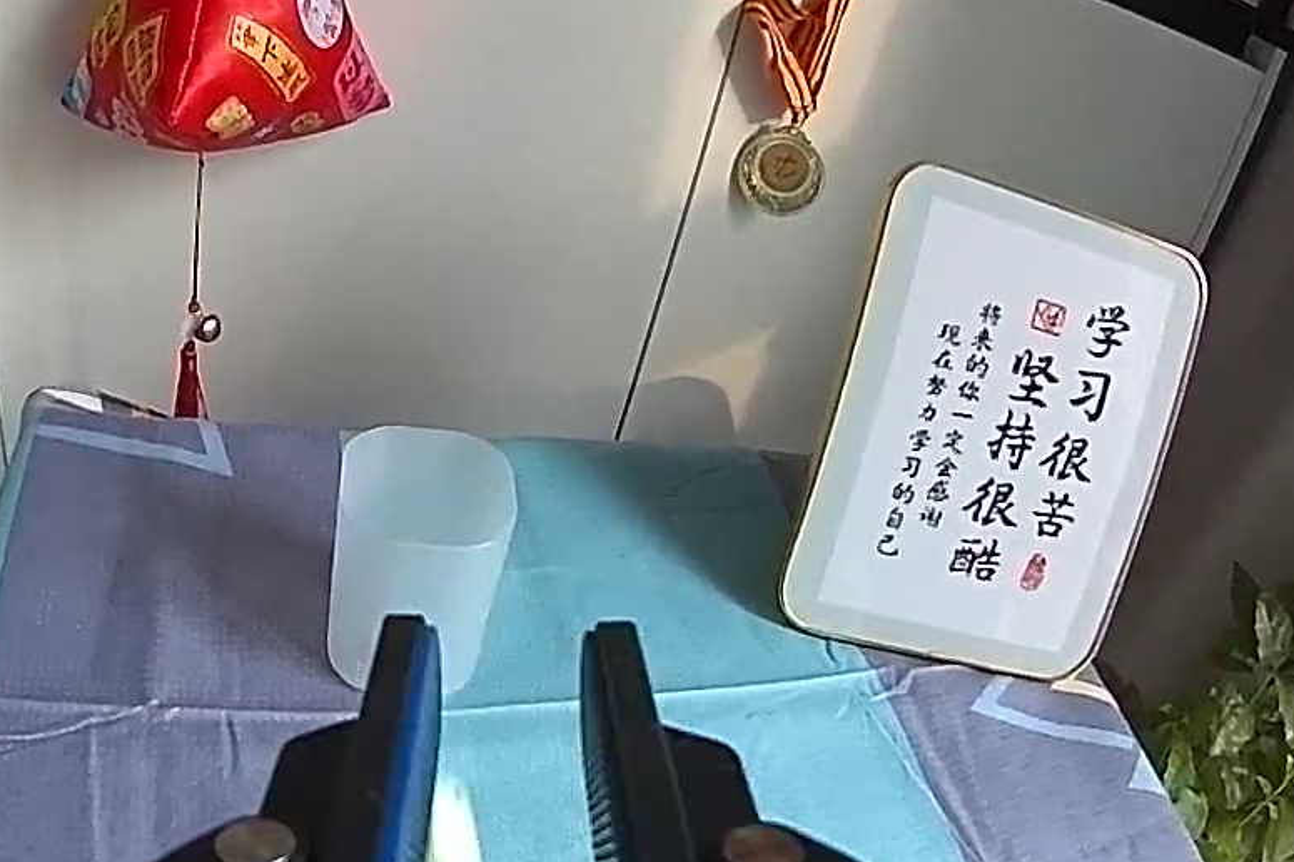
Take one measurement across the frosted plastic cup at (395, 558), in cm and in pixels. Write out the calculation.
Physical size ≈ 6.3 cm
Endpoints: (334, 553), (501, 567)
Apparent size = √((501 − 334)² + (567 − 553)²) = 168 px
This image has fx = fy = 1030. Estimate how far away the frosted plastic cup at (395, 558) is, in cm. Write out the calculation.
Distance from the camera = focal length × physical size / apparent size = 1030 × 6.3 / 168 = 38.6 cm
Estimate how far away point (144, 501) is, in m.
0.478
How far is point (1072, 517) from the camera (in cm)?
47.9
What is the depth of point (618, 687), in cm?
10.6
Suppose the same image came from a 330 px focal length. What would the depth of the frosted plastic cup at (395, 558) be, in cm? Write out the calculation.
Distance from the camera = focal length × physical size / apparent size = 330 × 6.3 / 168 = 12.4 cm
